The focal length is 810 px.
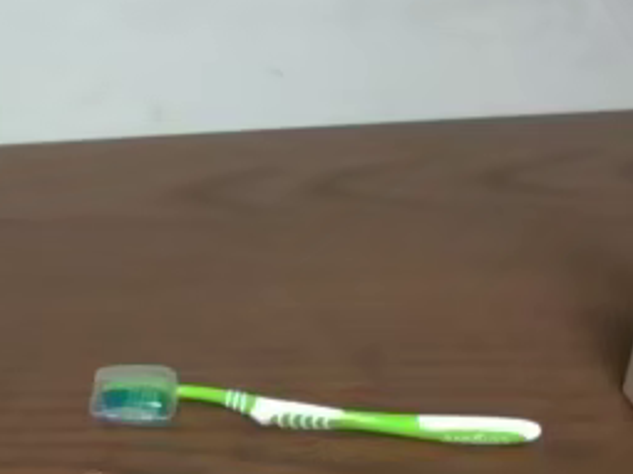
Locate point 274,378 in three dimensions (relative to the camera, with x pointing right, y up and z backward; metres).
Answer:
(-0.020, -0.065, -0.367)

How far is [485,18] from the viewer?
581 mm

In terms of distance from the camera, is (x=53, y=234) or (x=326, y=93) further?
(x=326, y=93)

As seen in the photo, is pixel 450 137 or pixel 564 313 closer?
pixel 564 313

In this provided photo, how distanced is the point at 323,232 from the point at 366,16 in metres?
0.18

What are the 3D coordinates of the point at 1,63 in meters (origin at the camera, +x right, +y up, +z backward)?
(-0.221, 0.121, -0.560)

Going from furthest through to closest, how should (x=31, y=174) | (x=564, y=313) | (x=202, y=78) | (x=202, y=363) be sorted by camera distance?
(x=202, y=78) → (x=31, y=174) → (x=564, y=313) → (x=202, y=363)

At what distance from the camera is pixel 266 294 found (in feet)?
1.39

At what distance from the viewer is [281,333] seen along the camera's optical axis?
394mm

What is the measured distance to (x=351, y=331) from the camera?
396mm

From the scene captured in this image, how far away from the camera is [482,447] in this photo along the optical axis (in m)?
0.33

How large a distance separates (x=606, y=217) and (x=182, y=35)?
305mm

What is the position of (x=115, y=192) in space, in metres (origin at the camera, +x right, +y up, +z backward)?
(-0.132, 0.029, -0.523)

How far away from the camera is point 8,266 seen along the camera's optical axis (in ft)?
1.48

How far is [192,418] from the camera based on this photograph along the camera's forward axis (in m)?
0.34

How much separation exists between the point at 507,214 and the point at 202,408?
0.779ft

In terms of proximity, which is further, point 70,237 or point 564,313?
point 70,237

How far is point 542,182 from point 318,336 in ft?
0.71

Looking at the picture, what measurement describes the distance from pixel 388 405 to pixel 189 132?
1.048 feet

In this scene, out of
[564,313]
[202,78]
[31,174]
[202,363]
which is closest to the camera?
[202,363]

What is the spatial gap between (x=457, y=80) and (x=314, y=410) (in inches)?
13.32

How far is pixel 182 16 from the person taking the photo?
55.7 cm

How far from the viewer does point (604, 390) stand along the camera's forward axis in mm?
358
